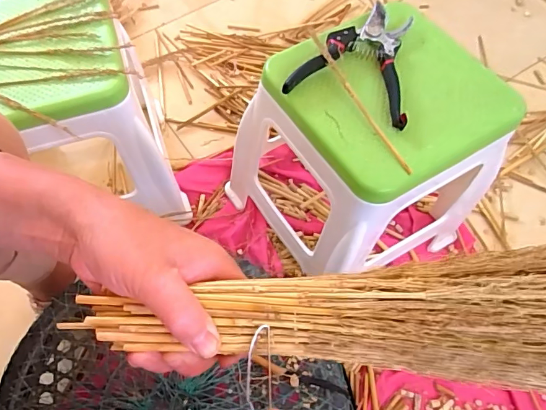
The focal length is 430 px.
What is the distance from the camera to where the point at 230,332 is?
8.63 inches

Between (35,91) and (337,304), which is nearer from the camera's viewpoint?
(337,304)

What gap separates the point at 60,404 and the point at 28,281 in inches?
7.33

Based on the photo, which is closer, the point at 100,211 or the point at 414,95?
the point at 100,211

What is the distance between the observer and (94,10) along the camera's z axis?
586 mm

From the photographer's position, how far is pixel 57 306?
18.57 inches

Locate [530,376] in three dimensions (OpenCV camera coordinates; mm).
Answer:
(117, 79, 209)

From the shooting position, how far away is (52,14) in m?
0.581

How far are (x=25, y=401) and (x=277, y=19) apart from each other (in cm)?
94.9

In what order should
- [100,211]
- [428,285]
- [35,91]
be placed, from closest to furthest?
[428,285]
[100,211]
[35,91]

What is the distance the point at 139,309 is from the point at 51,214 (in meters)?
0.079

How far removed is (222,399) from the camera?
44.9cm

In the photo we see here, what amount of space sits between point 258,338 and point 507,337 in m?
0.111

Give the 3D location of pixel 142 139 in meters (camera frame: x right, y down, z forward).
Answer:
(-0.185, -0.092, 0.592)

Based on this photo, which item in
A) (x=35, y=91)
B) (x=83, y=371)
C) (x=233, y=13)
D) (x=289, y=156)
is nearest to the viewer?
(x=83, y=371)

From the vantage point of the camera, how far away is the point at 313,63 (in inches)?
20.90

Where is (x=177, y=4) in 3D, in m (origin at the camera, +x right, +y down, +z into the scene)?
(-0.246, -0.508, 1.089)

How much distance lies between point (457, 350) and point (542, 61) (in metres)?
1.037

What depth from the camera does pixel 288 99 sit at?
52.3 cm

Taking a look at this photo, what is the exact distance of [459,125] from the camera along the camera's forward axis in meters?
0.502

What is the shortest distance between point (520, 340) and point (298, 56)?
16.91 inches

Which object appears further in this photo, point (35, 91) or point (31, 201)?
point (35, 91)

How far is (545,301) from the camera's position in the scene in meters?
0.196
